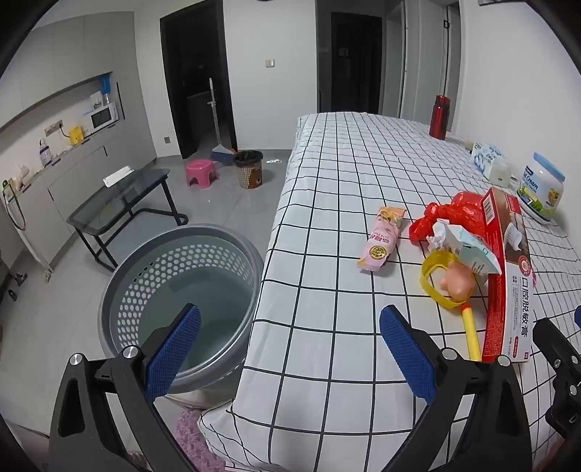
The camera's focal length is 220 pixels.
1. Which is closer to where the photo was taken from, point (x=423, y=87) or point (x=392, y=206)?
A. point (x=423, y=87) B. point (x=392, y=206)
B
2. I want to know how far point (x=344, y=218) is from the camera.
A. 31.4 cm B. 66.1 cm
A
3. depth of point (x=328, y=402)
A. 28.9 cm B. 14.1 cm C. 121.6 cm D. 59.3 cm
B
